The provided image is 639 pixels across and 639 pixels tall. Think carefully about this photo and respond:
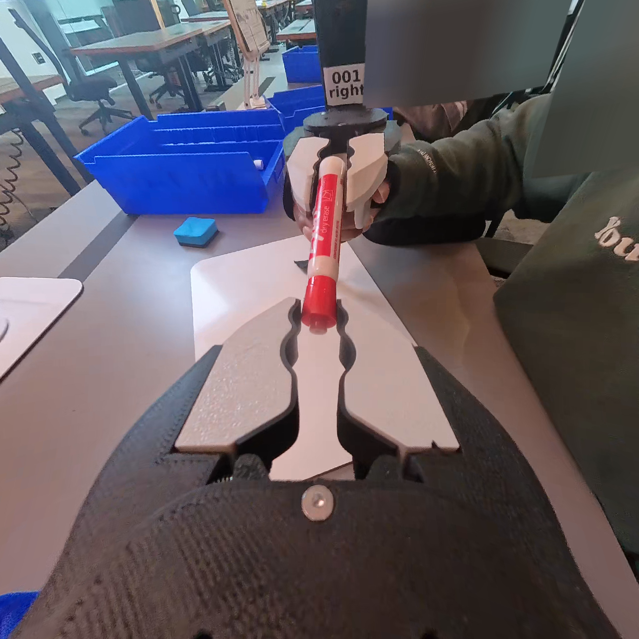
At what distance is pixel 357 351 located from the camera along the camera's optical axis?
93 mm

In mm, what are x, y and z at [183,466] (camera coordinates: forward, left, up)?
(59, 30, -32)

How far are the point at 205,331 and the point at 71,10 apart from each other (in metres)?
6.90

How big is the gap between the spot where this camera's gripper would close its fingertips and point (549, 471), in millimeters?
230

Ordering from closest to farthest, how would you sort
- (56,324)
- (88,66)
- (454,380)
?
(454,380) < (56,324) < (88,66)

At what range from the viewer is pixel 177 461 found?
6.0cm

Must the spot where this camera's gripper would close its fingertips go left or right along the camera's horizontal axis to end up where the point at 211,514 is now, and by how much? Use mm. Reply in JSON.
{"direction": "left", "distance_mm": 19}

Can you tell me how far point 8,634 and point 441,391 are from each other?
0.25 metres

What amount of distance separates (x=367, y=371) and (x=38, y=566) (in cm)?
28.8

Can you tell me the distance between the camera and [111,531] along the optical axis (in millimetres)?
49

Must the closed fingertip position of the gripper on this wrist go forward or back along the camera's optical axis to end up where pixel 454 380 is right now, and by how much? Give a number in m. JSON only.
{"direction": "back", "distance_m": 0.063}

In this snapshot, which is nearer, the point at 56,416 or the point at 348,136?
the point at 348,136

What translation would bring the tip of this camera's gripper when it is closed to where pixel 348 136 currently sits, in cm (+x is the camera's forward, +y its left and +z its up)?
(8.1, -2.5, 14.5)

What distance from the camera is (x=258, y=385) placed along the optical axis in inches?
3.10

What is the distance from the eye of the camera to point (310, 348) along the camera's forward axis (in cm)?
29.2

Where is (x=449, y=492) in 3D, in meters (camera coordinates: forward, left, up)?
(0.055, -0.027, -0.036)

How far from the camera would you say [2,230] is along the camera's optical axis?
1886mm

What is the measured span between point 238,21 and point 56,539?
1.19 metres

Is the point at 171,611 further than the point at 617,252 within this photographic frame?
No

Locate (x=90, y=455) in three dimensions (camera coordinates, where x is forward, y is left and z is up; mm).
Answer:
(236, 202, -120)

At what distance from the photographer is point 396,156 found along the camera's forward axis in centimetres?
31.1

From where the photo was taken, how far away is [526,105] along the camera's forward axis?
33.5 centimetres

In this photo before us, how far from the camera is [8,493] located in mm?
221

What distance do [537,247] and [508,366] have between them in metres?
0.13

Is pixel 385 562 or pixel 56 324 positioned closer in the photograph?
pixel 385 562

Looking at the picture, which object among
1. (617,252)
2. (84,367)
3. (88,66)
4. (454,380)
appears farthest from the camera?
(88,66)

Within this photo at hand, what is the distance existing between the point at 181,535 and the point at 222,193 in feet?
1.61
